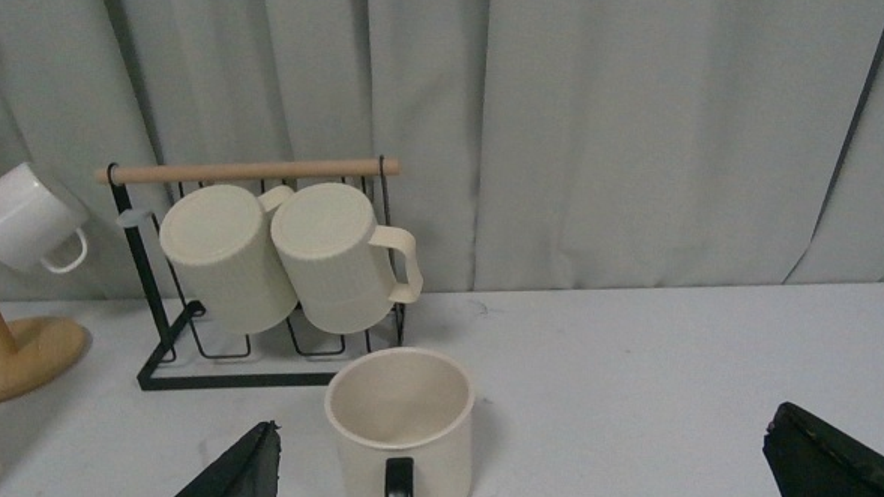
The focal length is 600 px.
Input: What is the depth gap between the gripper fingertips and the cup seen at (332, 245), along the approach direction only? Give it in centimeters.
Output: 29.5
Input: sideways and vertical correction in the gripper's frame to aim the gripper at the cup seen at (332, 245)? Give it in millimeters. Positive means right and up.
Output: -90, -109
